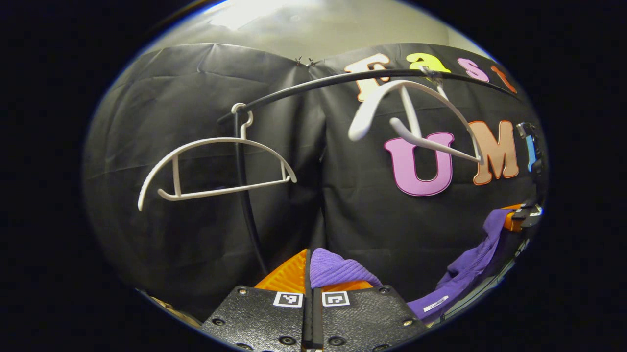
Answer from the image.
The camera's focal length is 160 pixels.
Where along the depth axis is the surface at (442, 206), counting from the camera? 18.6 inches
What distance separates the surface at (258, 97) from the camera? 21.2 inches
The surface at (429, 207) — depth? 19.9 inches
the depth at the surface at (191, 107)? 13.0 inches
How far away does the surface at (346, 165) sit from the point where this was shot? 29.0 inches
